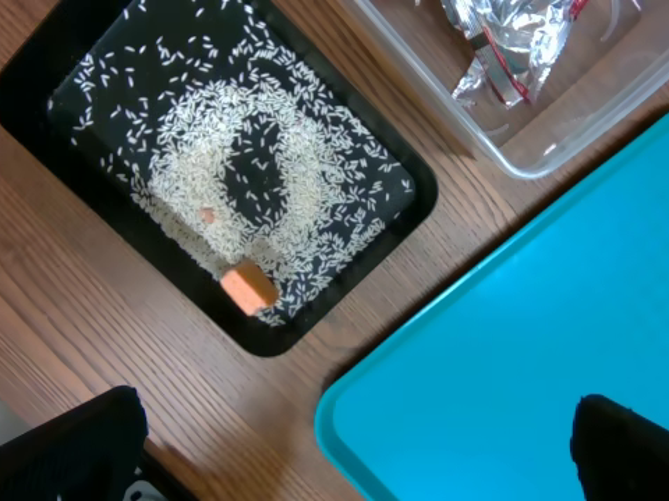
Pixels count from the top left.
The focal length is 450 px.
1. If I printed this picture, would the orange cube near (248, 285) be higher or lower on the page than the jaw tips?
The orange cube near (248, 285) is higher in the picture.
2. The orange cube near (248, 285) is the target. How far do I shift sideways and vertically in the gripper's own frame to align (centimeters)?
You'd move 8 centimeters left and 9 centimeters down.
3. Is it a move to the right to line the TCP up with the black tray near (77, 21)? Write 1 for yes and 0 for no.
0
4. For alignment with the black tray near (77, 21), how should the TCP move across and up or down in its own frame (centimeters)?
Shift 19 centimeters left and 8 centimeters up.
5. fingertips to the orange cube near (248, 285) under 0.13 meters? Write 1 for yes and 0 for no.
0
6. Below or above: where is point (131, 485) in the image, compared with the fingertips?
Point (131, 485) appears below the fingertips in the image.
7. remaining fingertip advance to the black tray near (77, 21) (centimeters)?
27 centimeters along the approach axis.
